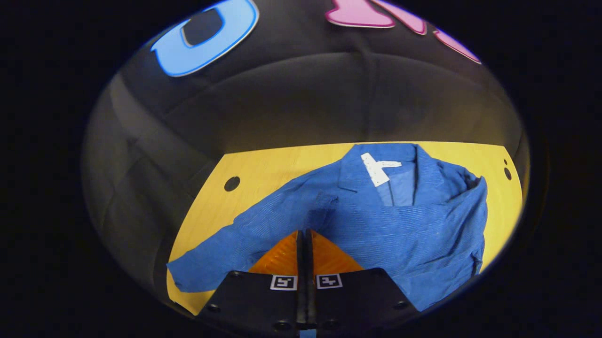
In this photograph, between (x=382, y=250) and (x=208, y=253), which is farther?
(x=208, y=253)

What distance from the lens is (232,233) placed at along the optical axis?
0.261 meters

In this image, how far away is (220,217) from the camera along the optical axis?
1.025 feet

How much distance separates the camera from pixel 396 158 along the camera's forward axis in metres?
0.282

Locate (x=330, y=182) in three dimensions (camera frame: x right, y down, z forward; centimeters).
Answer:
(5.5, 2.2, 29.5)

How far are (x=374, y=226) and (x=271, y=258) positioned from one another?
0.180 meters

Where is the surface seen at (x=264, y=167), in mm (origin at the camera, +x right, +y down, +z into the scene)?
(-101, -15, 391)

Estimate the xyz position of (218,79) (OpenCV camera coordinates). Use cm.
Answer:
(-18.9, -24.0, 23.6)

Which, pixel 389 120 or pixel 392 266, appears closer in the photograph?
pixel 392 266

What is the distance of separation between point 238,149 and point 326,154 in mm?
297

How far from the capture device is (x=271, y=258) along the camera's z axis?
91mm

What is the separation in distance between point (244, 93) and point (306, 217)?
321mm

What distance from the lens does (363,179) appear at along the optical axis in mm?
277

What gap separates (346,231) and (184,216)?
77.3cm

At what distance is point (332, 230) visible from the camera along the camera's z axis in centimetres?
22.0

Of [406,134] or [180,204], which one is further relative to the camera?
[180,204]

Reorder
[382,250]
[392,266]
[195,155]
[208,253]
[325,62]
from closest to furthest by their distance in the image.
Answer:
1. [392,266]
2. [382,250]
3. [325,62]
4. [208,253]
5. [195,155]

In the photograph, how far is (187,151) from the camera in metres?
0.486

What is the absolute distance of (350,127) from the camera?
32.3cm

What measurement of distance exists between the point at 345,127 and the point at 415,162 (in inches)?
7.22

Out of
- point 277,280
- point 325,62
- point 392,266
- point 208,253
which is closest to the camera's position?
point 277,280

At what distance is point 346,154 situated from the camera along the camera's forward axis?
33.1 centimetres

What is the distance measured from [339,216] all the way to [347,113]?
23.6 cm
